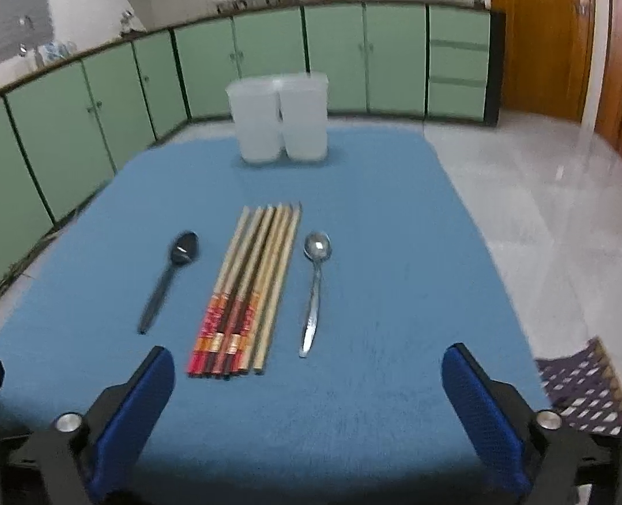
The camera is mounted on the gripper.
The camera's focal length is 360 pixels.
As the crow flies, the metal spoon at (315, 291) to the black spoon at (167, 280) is sixteen centimetres.
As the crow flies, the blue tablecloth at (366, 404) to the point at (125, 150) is two hundred three centimetres.
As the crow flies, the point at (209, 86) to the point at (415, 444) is two hundred forty-nine centimetres.
